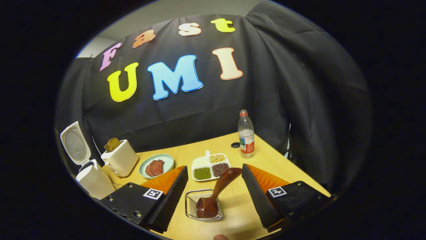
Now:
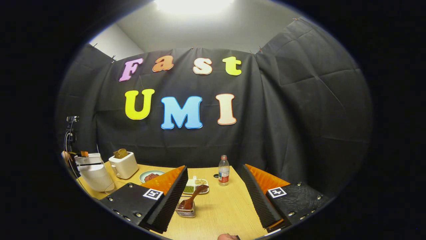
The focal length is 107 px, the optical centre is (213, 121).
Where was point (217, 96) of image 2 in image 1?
[213, 52]
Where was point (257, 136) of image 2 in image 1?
[271, 90]
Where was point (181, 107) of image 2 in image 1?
[172, 70]
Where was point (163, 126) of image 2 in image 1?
[155, 96]
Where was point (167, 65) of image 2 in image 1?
[148, 37]
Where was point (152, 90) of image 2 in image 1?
[136, 63]
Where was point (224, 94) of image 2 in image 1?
[222, 48]
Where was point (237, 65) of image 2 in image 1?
[228, 24]
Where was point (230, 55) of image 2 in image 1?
[218, 17]
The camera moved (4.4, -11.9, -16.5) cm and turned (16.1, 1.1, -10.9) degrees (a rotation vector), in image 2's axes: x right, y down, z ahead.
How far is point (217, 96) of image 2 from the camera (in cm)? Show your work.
Match in image 1: (213, 52)
Lens distortion: too large to triangulate
Estimated depth ~ 90.2 cm
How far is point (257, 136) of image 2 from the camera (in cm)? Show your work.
Match in image 1: (271, 90)
Lens distortion: too large to triangulate
Estimated depth ~ 84.4 cm
